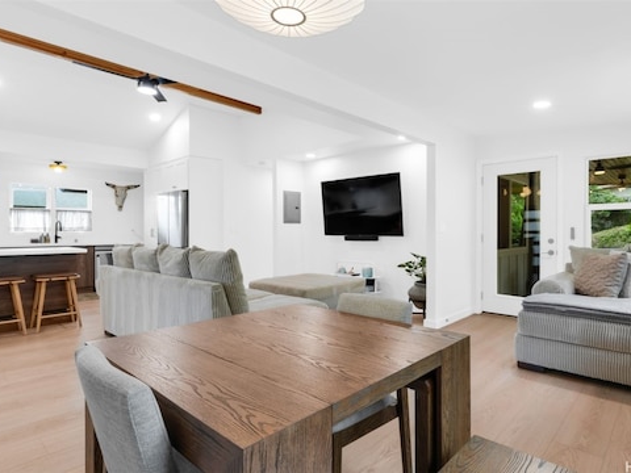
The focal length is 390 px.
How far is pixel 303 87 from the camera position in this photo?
9.54 feet

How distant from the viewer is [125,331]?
12.5 feet

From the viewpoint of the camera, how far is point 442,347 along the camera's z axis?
52.4 inches

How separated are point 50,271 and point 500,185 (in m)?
5.70

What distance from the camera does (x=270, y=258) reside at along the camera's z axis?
6768 mm

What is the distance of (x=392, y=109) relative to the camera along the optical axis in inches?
150

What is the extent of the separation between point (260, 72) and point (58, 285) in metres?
3.89

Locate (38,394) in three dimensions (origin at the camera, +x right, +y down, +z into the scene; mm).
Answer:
(-1932, 1105, 2637)

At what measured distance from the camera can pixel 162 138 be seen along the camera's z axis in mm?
6787

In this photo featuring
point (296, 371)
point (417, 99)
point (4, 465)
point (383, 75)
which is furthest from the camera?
point (417, 99)

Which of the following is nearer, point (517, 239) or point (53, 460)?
point (53, 460)

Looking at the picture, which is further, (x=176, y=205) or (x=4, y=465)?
(x=176, y=205)

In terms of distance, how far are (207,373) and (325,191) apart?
5171 mm

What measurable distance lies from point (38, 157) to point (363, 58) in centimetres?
584

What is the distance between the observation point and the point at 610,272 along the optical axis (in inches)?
136

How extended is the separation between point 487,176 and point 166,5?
441 cm

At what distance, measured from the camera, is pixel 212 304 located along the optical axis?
267cm

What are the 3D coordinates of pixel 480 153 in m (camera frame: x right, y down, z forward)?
(2.16, -1.10, 5.28)

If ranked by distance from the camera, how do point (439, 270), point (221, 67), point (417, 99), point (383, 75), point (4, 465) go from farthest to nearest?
1. point (439, 270)
2. point (417, 99)
3. point (383, 75)
4. point (221, 67)
5. point (4, 465)

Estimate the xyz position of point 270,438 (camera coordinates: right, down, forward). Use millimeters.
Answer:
(-88, 387, 747)

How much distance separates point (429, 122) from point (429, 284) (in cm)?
179

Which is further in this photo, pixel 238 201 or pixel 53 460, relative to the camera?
pixel 238 201

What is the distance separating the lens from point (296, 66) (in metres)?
2.86
